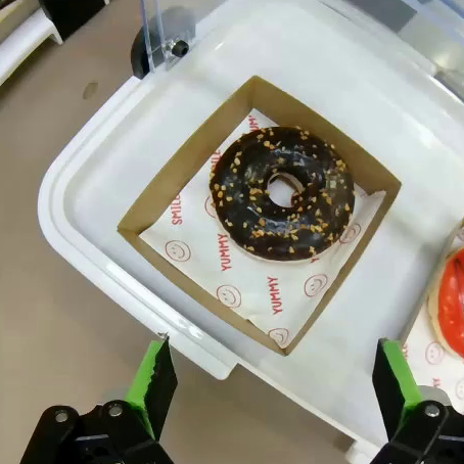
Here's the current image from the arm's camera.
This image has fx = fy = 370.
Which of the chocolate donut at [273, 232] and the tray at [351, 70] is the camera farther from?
the tray
